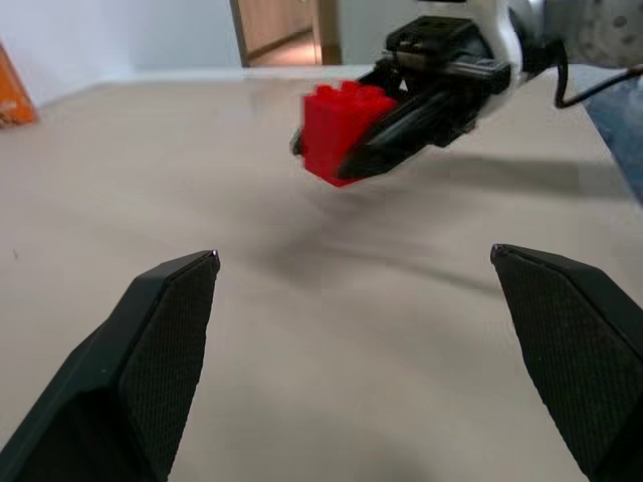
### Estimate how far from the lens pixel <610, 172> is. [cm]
That's 29.1 centimetres.

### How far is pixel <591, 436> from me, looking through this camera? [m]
0.066 metres or so.

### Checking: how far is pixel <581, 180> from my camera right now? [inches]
11.2 inches, roughly.

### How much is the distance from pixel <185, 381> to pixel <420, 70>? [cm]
~19.6 centimetres

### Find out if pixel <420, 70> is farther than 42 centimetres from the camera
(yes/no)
No.

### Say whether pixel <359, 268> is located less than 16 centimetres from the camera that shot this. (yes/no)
No.

